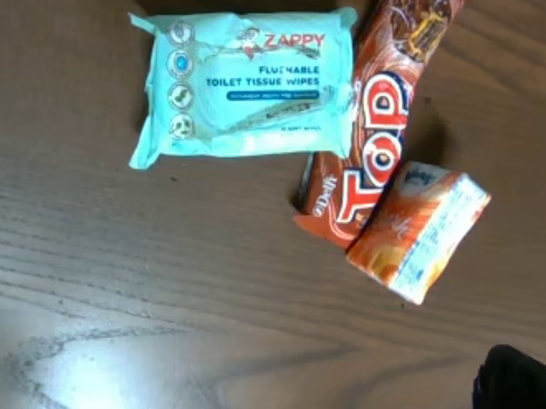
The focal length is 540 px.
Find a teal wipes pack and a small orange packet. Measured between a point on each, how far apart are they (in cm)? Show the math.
Teal wipes pack: pixel (252, 73), depth ≈ 27.4 cm
Small orange packet: pixel (435, 201), depth ≈ 28.5 cm
Offset in the image plane ≈ 11.8 cm
Depth offset = 28.5 − 27.4 = 1.1 cm
Distance = √(offset in the image plane² + depth offset²) = √(11.8² + 1.1²) = 11.9 cm
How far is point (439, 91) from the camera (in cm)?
33.1
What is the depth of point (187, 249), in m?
0.315
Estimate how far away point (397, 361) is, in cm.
35.8
